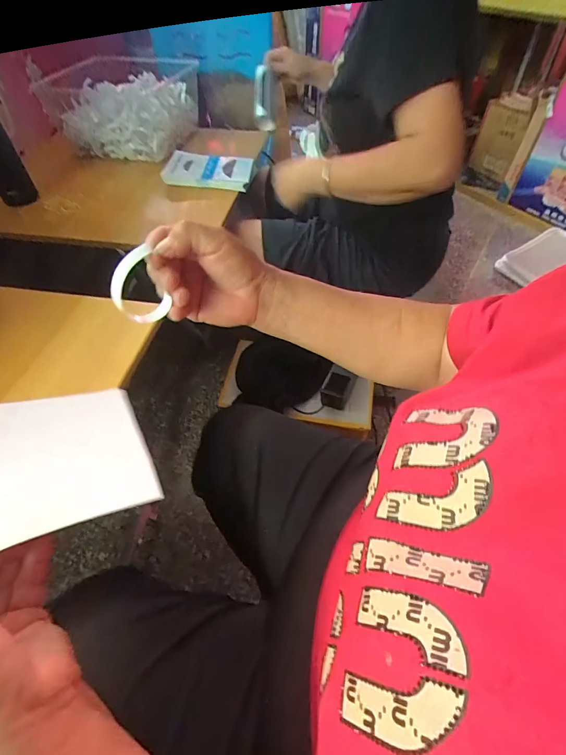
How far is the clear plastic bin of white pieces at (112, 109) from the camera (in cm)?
85.2
